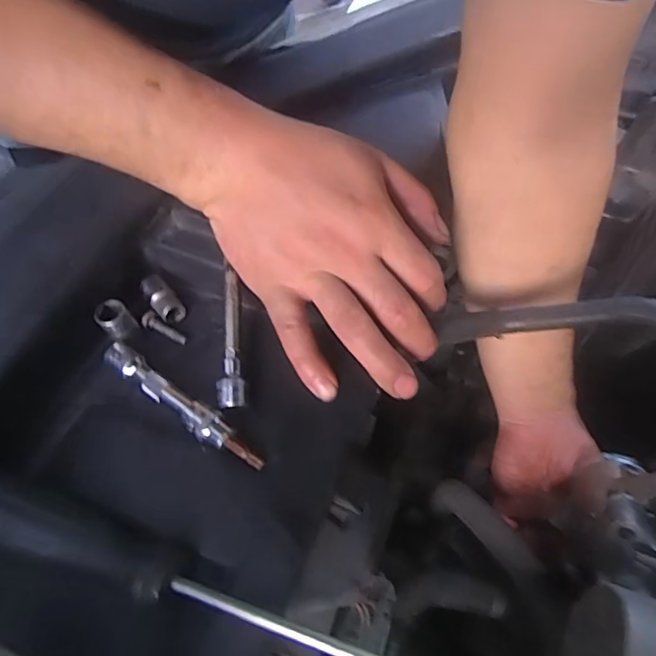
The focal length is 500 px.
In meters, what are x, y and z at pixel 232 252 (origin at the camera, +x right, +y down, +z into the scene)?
(-0.050, -0.039, 0.273)

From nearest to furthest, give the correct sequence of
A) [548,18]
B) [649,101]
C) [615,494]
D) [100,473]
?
1. [548,18]
2. [100,473]
3. [615,494]
4. [649,101]

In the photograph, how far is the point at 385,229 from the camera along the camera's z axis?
0.25 meters

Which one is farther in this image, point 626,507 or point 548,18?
point 626,507

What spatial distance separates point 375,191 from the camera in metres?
0.25

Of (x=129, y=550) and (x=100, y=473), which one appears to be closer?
(x=129, y=550)

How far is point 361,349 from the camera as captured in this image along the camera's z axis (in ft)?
0.81

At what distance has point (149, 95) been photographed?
245 millimetres

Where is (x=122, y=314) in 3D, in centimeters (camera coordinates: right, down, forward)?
(-11.2, -0.7, 28.2)

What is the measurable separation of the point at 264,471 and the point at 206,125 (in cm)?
16.9

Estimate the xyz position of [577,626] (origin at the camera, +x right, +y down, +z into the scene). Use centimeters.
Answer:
(13.5, 16.2, 25.4)

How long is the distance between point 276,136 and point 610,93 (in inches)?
6.88

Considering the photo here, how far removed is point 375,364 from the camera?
25.0cm

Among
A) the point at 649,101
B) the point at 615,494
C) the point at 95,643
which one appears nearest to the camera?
the point at 95,643

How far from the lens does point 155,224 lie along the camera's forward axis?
12.12 inches

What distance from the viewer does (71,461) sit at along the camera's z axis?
10.01 inches

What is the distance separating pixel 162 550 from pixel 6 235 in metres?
0.24

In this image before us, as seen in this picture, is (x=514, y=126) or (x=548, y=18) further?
(x=514, y=126)

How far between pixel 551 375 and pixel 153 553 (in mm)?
285

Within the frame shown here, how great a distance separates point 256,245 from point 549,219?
0.554 feet

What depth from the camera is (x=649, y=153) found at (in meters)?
0.34

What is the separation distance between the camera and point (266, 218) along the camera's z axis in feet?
0.85

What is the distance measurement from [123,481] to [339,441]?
109 millimetres
